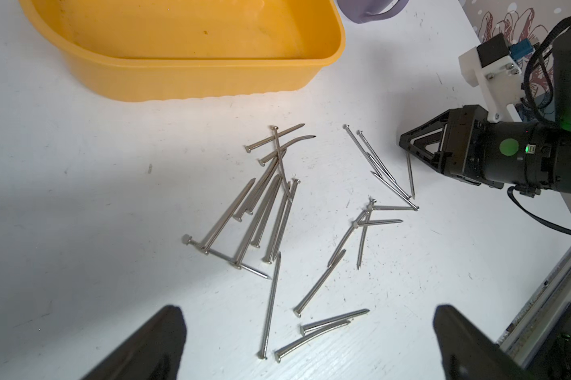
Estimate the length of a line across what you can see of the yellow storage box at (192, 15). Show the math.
Physical size ≈ 24.0 cm
Edge pixels: (25, 15), (340, 15)
Size in pixels = 340 - 25 = 315 px
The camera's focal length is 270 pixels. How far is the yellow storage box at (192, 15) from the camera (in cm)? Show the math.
Distance = focal length × physical size / size in pixels = 270 × 24.0 / 315 = 20.6 cm
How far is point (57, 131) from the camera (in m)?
0.194
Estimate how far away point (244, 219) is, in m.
0.235
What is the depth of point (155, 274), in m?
0.193
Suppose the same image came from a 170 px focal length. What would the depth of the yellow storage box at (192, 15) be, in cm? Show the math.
Distance = focal length × physical size / size in pixels = 170 × 24.0 / 315 = 13.0 cm
